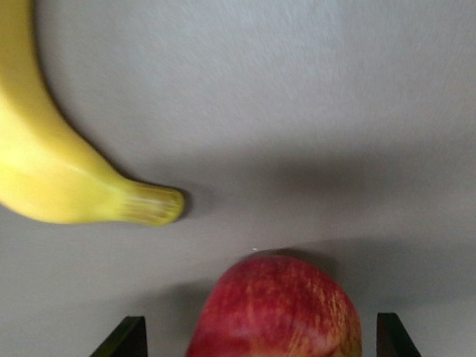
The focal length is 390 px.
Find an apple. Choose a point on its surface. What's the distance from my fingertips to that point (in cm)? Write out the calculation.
Where the fingertips would meet: pixel (264, 323), depth ≈ 16.4 cm
Apple: pixel (275, 347), depth ≈ 12.8 cm
Ahead = object depth - fingertip depth = 12.8 - 16.4 = -3.6 cm
Right of the fingertips ≈ 0.6 cm
Down from the fingertips ≈ -0.6 cm
Straight-line distance = √(ahead² + right² + down²) = √((-3.6)² + 0.6² + (-0.6)²) = 3.7 cm
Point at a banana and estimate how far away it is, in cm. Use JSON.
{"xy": [26, 158], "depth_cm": 14.6}
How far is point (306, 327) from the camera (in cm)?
13.2
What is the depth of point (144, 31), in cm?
16.1
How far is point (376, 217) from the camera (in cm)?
17.7
